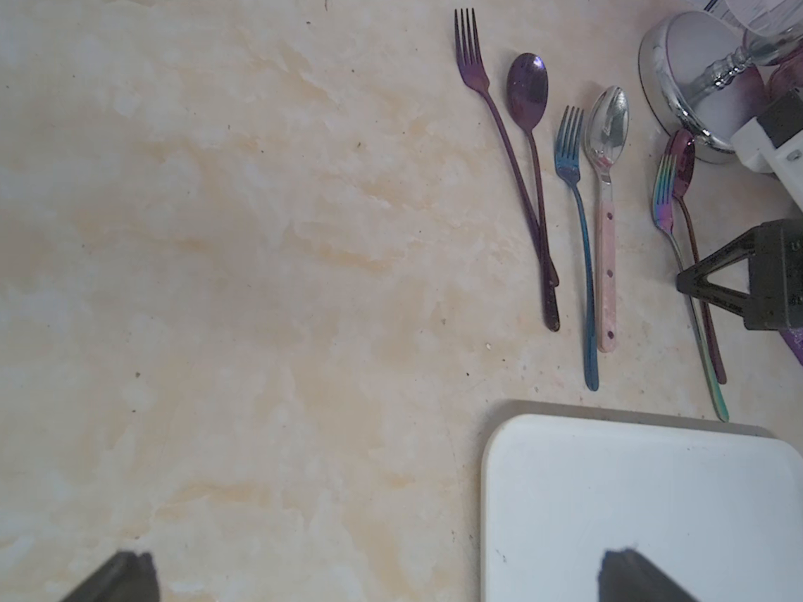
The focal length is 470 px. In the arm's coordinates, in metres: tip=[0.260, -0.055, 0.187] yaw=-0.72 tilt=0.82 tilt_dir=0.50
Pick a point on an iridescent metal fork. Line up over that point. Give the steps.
Iridescent metal fork: pixel (573, 120)
Spot straight below the gripper: (244, 481)
Gap right in the picture ≈ 0.246 m
Gap up in the picture ≈ 0.249 m
Picture right, in the arm's axes = (cos(yaw), sin(yaw)) = (cos(-0.72), sin(-0.72)) = (0.752, -0.659)
Picture up, in the arm's axes = (-sin(yaw), cos(yaw)) = (0.659, 0.752)
Move = gap right × picture right + gap up × picture up = 0.246 × (0.752, -0.659) + 0.249 × (0.659, 0.752) = (0.349, 0.025) m
New position = tip + move = (0.260, -0.055) + (0.349, 0.025) = (0.609, -0.030) m
Distance to move = √(0.349² + 0.025²) = 0.350 m
Lined up to begin with (within 0.02 m)? 0.350 ≥ 0.02, so no
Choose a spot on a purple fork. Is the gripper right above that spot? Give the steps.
Purple fork: pixel (465, 22)
Spot straight below the gripper: (244, 481)
Gap right in the picture ≈ 0.149 m
Gap up in the picture ≈ 0.309 m
Picture right, in the arm's axes = (cos(yaw), sin(yaw)) = (cos(-0.72), sin(-0.72)) = (0.752, -0.659)
Picture up, in the arm's axes = (-sin(yaw), cos(yaw)) = (0.659, 0.752)
Move = gap right × picture right + gap up × picture up = 0.149 × (0.752, -0.659) + 0.309 × (0.659, 0.752) = (0.316, 0.134) m
New position = tip + move = (0.260, -0.055) + (0.316, 0.134) = (0.576, 0.079) m
Distance to move = √(0.316² + 0.134²) = 0.343 m
Lined up (within 0.02 m)? 0.343 ≥ 0.02, so no
